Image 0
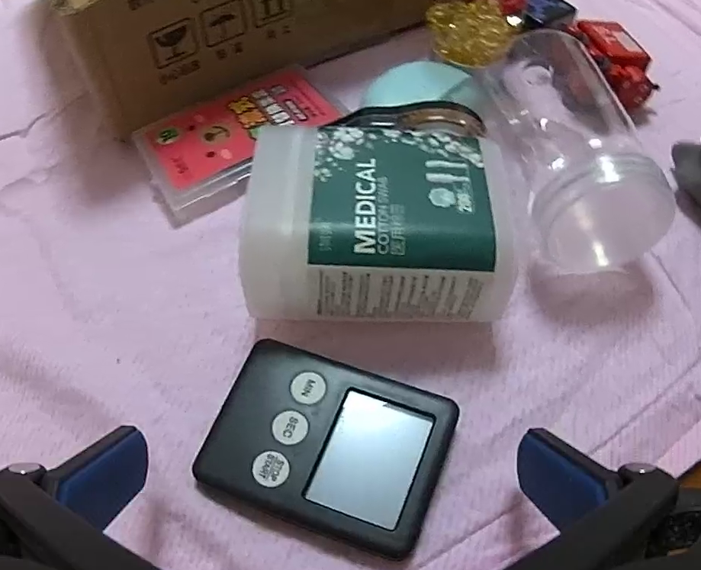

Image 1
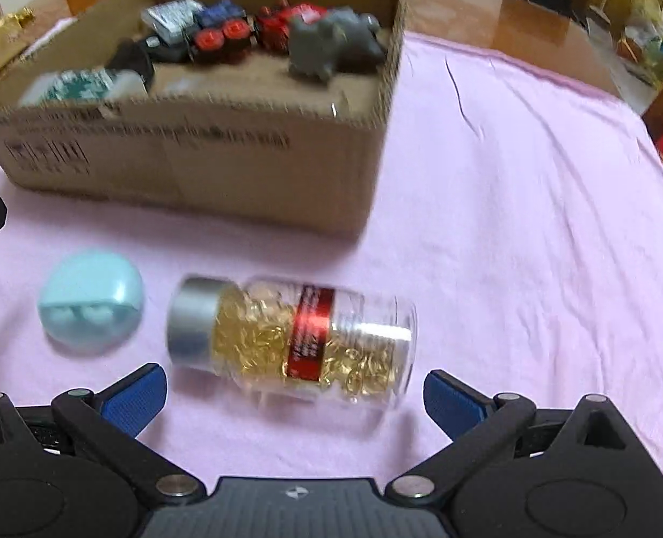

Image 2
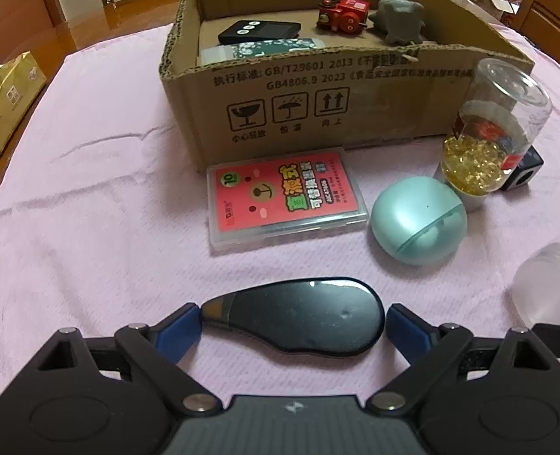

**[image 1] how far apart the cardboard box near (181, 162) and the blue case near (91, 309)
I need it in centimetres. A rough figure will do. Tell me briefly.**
Roughly 8 cm in a straight line.

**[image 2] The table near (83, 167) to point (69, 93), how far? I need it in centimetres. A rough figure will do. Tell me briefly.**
About 14 cm apart.

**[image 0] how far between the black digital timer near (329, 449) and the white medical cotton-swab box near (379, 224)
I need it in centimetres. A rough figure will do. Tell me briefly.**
Around 7 cm.

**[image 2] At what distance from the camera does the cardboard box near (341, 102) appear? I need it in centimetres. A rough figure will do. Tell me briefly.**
The cardboard box near (341, 102) sits about 17 cm away.

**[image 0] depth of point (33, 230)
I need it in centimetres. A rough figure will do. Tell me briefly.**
Depth: 22 cm.

